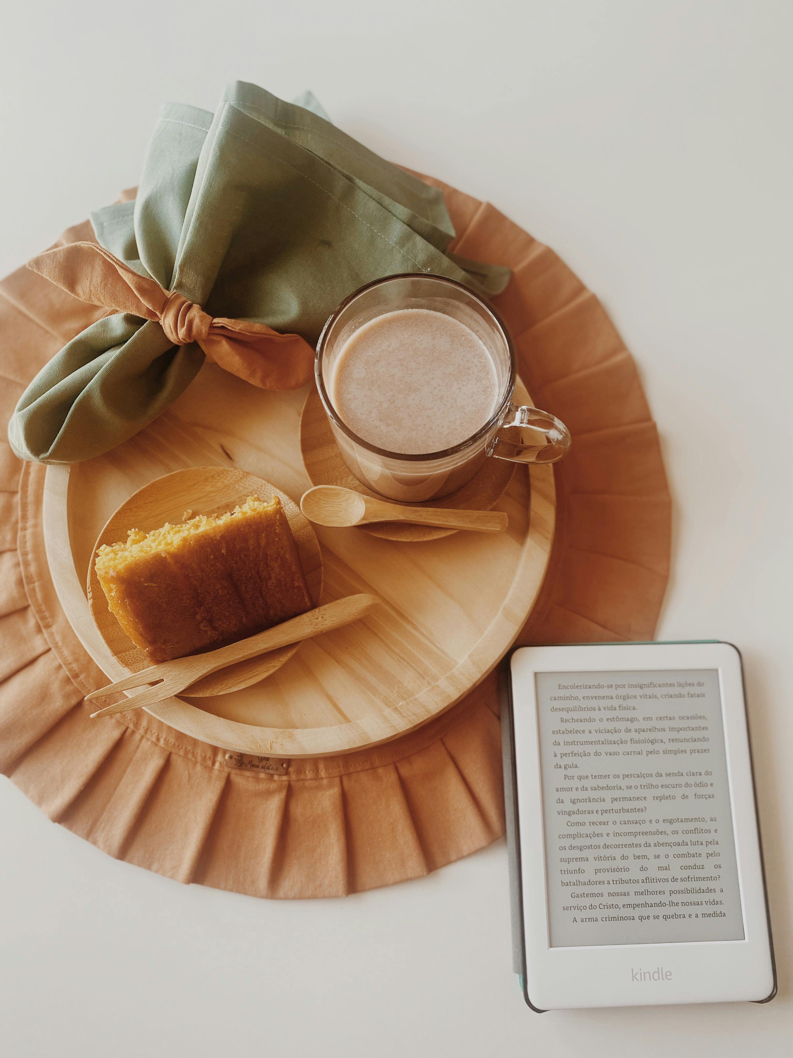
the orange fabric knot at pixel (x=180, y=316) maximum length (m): 0.134
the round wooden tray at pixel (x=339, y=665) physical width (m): 0.224
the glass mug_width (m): 0.089
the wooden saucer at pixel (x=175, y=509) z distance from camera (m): 0.433
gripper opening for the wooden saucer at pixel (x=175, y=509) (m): 0.102
